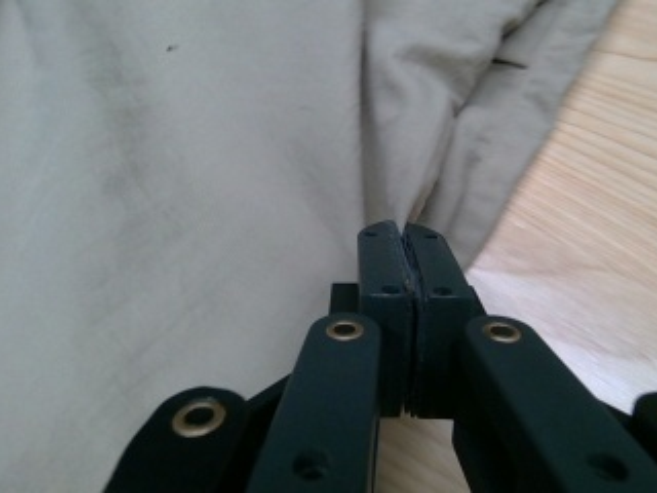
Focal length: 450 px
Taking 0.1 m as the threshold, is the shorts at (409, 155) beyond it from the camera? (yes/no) yes
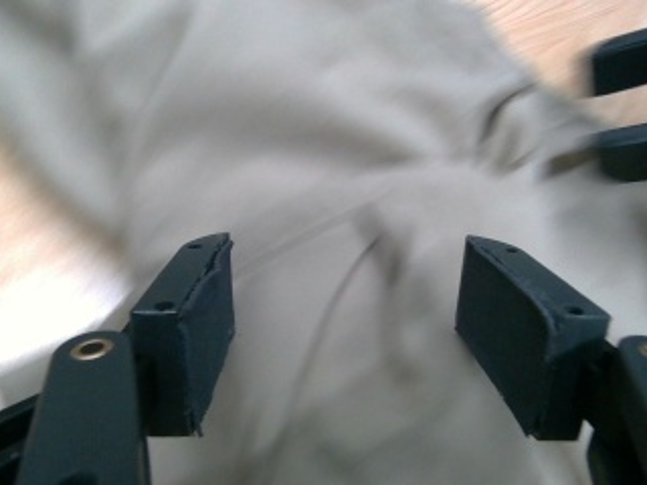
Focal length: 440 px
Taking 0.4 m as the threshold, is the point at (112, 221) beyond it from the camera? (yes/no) no
